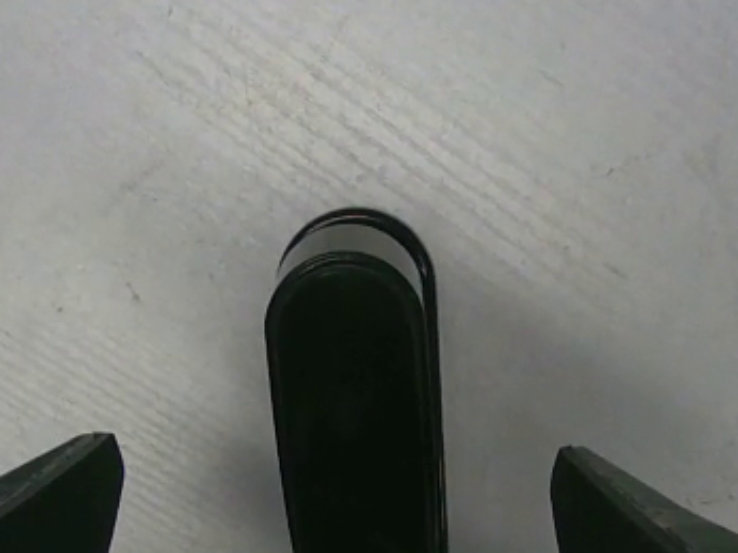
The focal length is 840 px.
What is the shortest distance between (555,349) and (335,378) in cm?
7.5

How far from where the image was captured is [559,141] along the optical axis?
0.196 metres

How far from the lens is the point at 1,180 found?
0.655 ft

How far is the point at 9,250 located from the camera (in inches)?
7.88

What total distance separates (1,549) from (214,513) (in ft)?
0.345

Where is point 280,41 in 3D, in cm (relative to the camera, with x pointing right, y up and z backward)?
(-2.0, 5.3, -19.7)

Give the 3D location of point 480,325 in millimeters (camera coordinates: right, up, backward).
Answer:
(26, -12, -198)

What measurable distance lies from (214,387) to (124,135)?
0.205 ft

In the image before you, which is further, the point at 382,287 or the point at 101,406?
the point at 101,406

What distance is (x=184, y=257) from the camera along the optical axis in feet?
0.653

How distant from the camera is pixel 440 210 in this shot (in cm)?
19.7

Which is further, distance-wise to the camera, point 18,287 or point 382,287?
point 18,287

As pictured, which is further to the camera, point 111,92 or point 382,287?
point 111,92

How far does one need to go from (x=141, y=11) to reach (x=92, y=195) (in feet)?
0.142

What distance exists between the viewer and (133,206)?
19.9 centimetres

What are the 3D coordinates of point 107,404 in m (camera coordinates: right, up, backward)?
(-0.063, -0.031, -0.201)

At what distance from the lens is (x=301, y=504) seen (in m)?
0.146

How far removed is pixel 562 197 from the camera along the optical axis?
0.643 ft

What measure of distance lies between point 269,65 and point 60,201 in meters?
0.059

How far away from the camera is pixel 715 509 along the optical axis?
198mm

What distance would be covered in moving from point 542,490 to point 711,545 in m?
0.108
